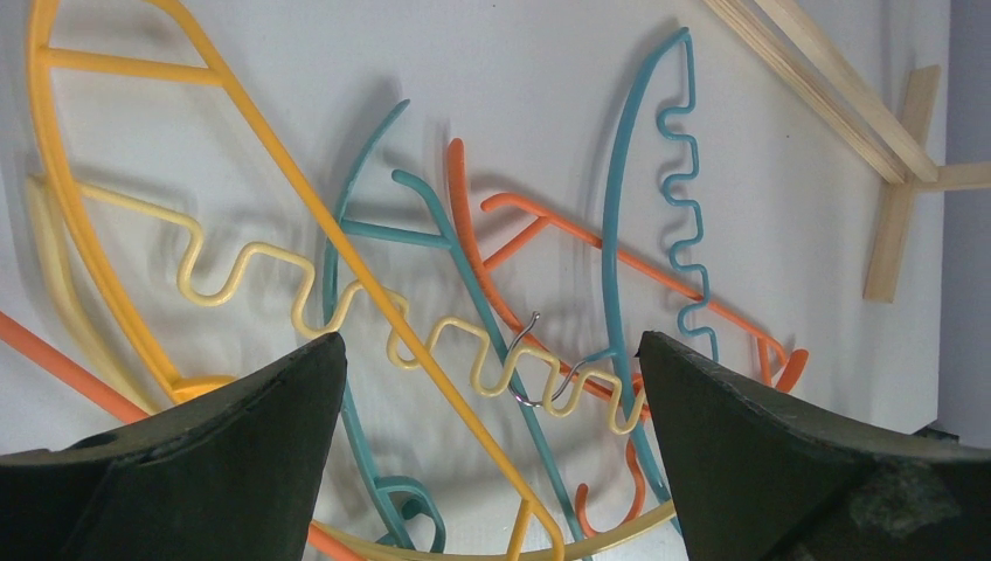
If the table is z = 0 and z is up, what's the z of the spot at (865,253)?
about 0.0 centimetres
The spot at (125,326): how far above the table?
about 1.6 centimetres
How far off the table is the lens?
about 25.3 centimetres
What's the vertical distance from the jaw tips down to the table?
about 12.6 centimetres
